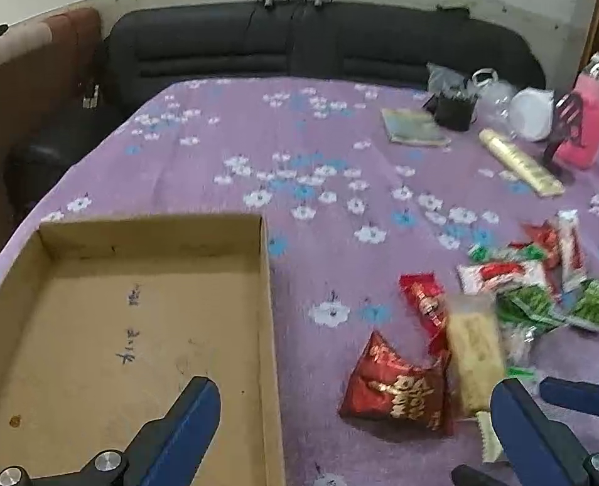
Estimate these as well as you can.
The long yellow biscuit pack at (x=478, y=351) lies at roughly 21 centimeters from the camera.
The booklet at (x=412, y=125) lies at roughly 51 centimeters from the camera.
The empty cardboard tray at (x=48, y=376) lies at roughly 21 centimeters from the camera.
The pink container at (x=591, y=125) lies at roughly 42 centimeters from the camera.
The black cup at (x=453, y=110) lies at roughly 51 centimeters from the camera.
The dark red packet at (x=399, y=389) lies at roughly 19 centimeters from the camera.
